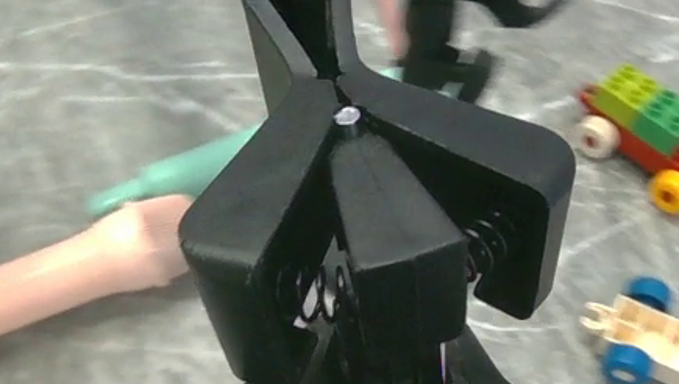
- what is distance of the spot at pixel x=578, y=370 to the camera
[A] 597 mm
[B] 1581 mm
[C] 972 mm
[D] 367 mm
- [D] 367 mm
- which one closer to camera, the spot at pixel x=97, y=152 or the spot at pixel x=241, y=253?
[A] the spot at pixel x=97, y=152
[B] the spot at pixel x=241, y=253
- [B] the spot at pixel x=241, y=253
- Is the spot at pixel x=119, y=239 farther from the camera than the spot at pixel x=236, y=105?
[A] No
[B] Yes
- [A] No
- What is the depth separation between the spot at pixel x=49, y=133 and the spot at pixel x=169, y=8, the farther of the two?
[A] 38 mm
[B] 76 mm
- [B] 76 mm
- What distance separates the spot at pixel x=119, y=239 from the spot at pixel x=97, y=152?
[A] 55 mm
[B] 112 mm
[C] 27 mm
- [B] 112 mm
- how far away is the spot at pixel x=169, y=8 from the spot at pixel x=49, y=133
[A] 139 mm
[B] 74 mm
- [A] 139 mm
